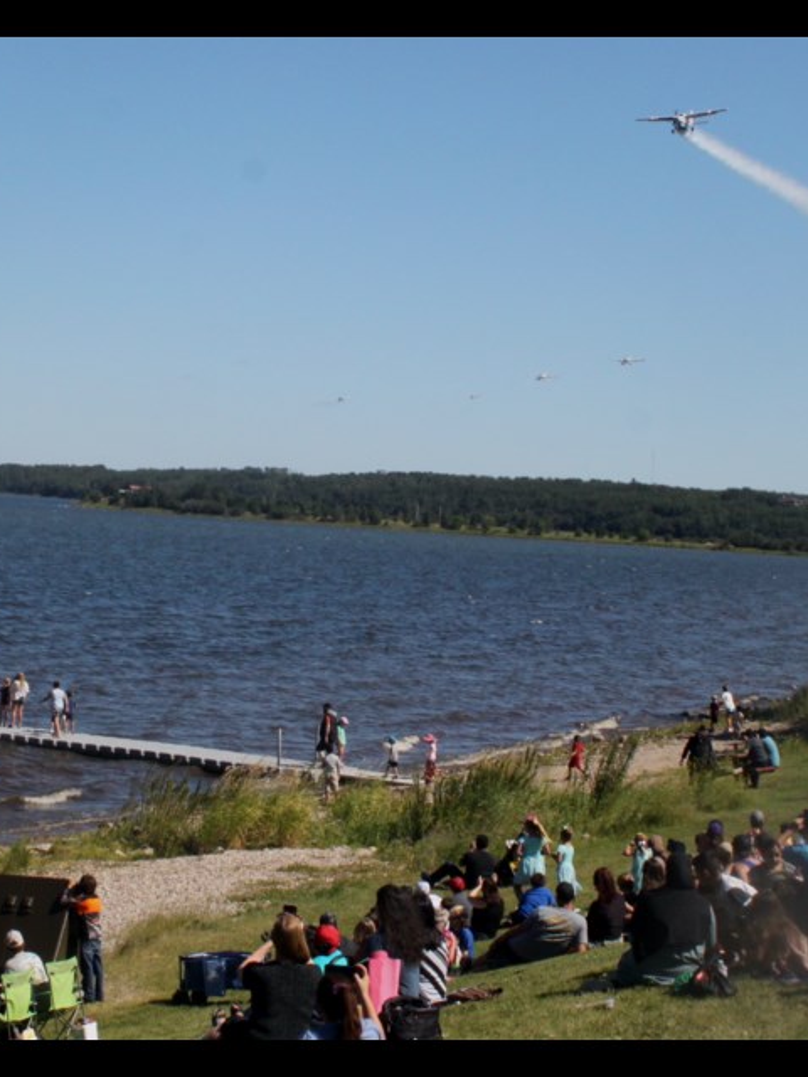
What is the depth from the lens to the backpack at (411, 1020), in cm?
904.7
